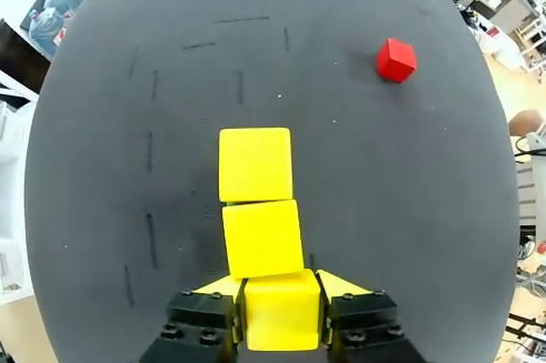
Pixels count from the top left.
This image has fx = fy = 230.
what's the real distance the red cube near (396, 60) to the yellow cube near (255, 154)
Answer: 17.6 cm
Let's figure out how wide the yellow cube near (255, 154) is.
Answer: 2.9 cm
